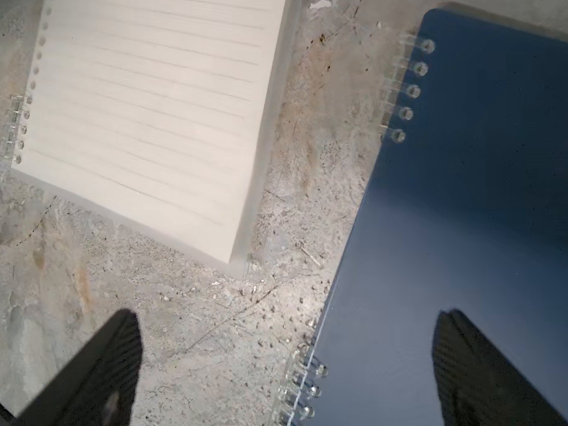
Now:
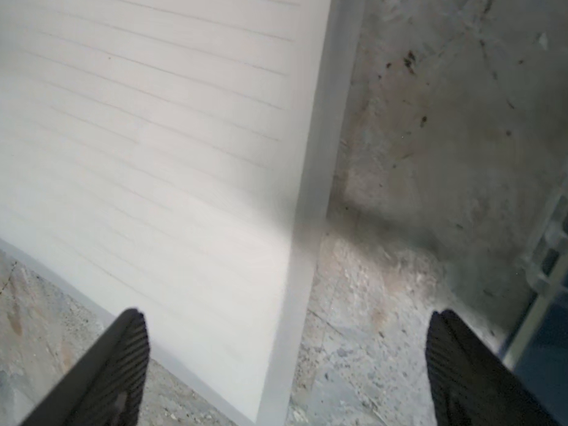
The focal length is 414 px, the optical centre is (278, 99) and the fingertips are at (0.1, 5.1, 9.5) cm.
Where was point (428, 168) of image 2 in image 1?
[330, 92]
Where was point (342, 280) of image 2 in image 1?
[285, 166]
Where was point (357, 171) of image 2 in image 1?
[295, 99]
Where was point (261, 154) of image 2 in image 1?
[243, 92]
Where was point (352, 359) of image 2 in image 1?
[290, 216]
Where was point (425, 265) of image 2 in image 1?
[330, 147]
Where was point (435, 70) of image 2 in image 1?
[333, 42]
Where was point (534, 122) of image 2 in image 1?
[377, 63]
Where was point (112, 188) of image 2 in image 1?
[143, 129]
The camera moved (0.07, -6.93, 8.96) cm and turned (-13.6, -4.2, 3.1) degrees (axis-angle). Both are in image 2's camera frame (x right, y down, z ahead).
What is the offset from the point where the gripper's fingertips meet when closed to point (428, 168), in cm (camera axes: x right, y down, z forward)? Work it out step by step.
In image 1: (330, 92)
Lens distortion: small
Corrected for the turn = (330, 92) rotated by (13.6, 4.2, -3.1) degrees = (360, -13)
Shift in y = -13 - 168 = -181 px
Pixels from centre = -13 - 99 = -112 px
Depth = (focal length * move down - pixels from centre * move ahead) / shift = (414 * (-6.93) - (-112) * 8.96) / (-181) = (-2869.02 - (-1003.52)) / (-181) = -1865.5 / (-181) = 10.3 cm
Right of the camera = (x - centre x) * depth / focal length = (428 - 278) * 10.3 / 414 = 3.7 cm
Down from the camera = (y - centre y) * depth / focal length = (168 - 99) * 10.3 / 414 = 1.7 cm
Offset = (right, down, depth) - fingertips = (3.7, 1.7, 10.3) - (0.1, 5.1, 9.5) = (3.6, -3.4, 0.8) cm
Would closing now pinch that exact spot? no
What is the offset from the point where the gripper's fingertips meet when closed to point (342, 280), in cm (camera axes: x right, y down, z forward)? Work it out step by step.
In image 1: (285, 166)
Lens distortion: small
Corrected for the turn = (285, 166) rotated by (13.6, 4.2, -3.1) degrees = (316, 66)
Shift in y = 66 - 280 = -214 px
Pixels from centre = 66 - 99 = -33 px
Depth = (focal length * move down - pixels from centre * move ahead) / shift = (414 * (-6.93) - (-33) * 8.96) / (-214) = (-2869.02 - (-295.68)) / (-214) = -2573.34 / (-214) = 12.0 cm
Right of the camera ~ 1.8 cm
Down from the camera ~ 4.9 cm
Offset = (right, down, depth) - fingertips = (1.8, 4.9, 12.0) - (0.1, 5.1, 9.5) = (1.7, -0.2, 2.5) cm
Would closing now pinch that exact spot? no
